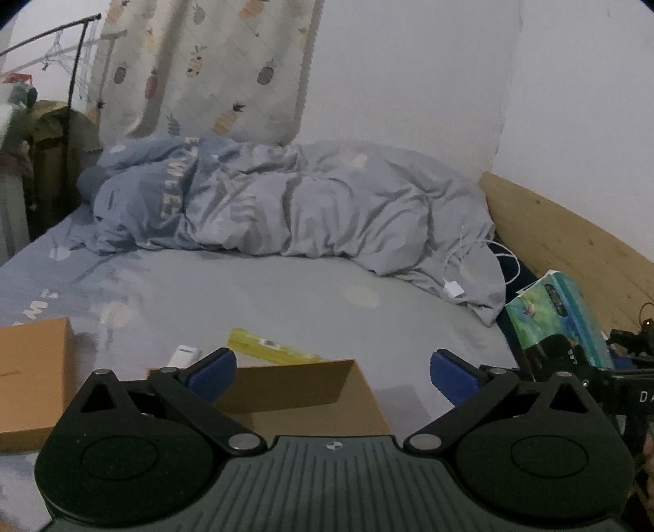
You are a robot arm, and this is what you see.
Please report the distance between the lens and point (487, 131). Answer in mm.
1299 mm.
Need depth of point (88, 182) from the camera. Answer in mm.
889 mm.
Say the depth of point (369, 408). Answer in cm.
38.6 cm.
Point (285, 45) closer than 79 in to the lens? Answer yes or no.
Yes.
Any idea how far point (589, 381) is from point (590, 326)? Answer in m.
0.050 m.
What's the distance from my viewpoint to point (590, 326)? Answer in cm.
15.7 cm.
